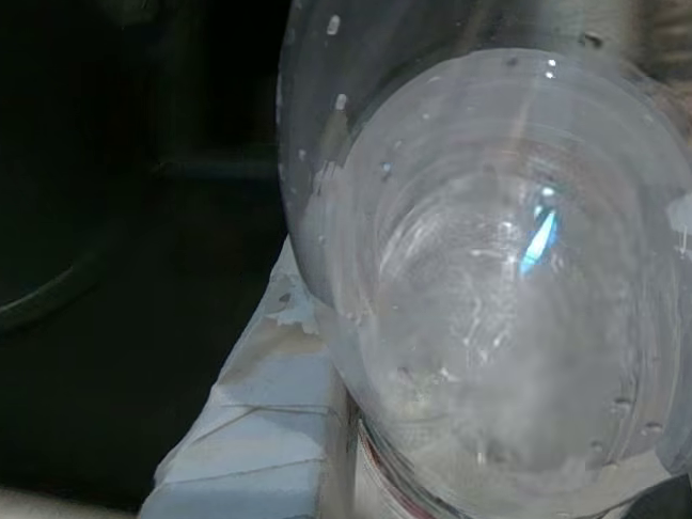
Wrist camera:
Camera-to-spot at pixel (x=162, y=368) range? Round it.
25 centimeters
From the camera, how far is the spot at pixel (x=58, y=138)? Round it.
22 centimeters
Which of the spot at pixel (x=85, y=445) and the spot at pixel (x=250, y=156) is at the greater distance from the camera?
the spot at pixel (x=85, y=445)
